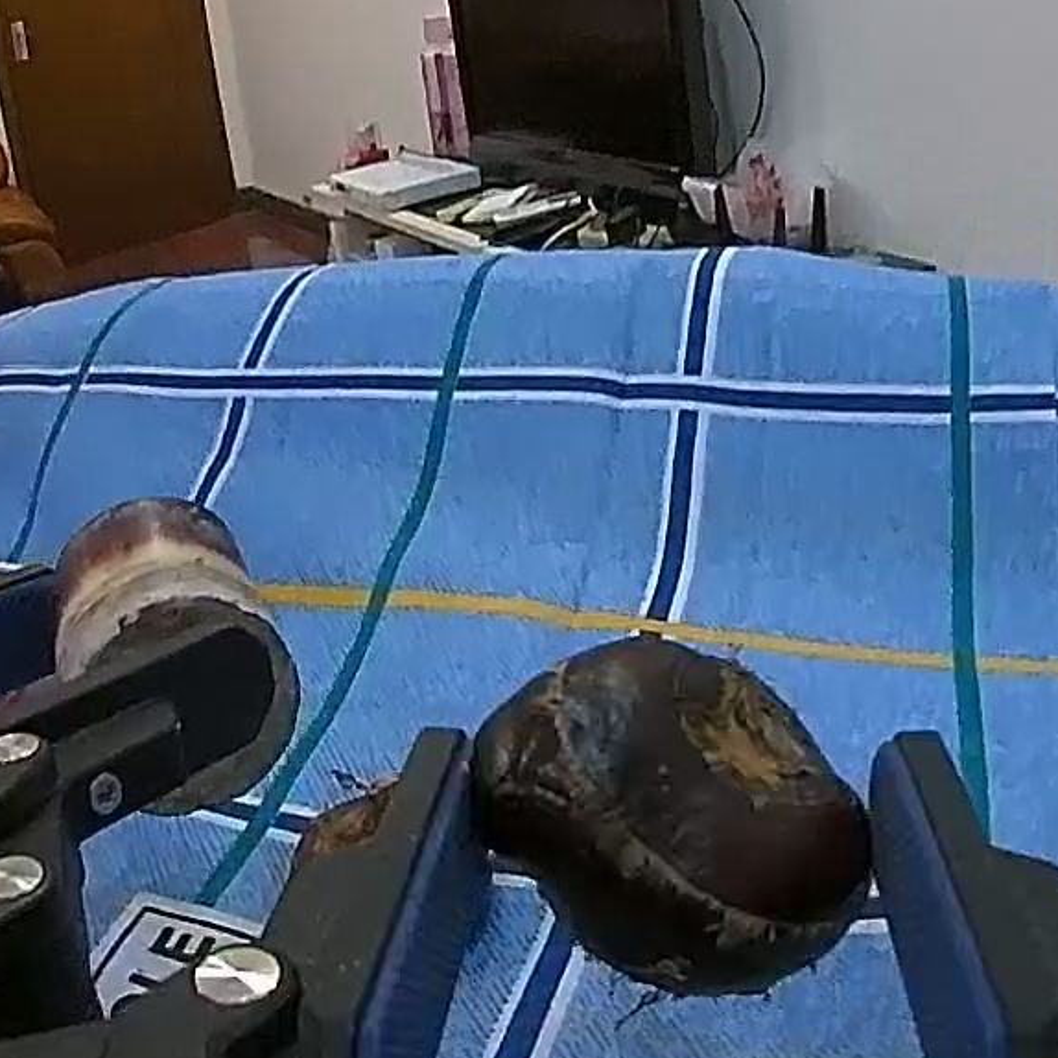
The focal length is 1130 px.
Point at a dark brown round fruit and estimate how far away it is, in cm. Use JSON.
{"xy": [679, 841], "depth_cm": 10.3}
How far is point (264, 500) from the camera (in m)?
0.336
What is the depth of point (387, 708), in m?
0.266
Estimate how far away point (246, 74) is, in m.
3.833
